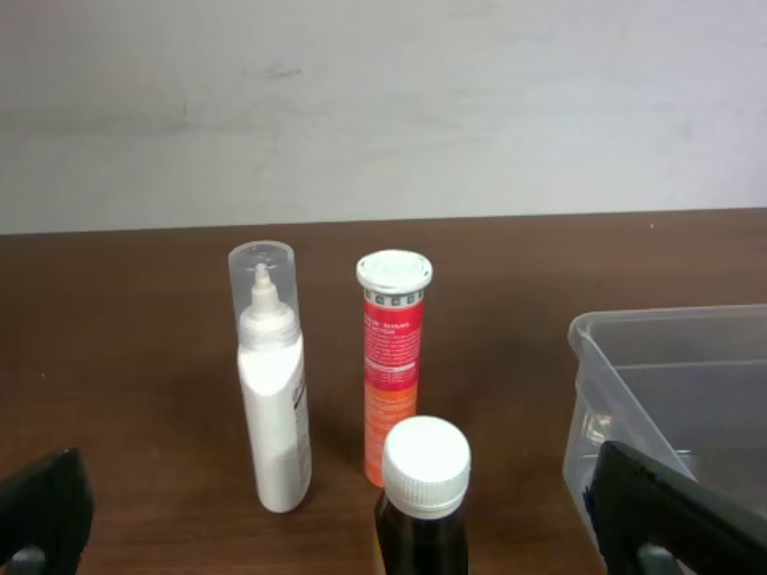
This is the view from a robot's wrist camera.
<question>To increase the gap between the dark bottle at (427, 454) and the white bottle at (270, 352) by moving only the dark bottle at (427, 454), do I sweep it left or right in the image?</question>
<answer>Right.</answer>
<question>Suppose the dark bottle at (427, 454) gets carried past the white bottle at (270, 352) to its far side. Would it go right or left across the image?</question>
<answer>Left.</answer>
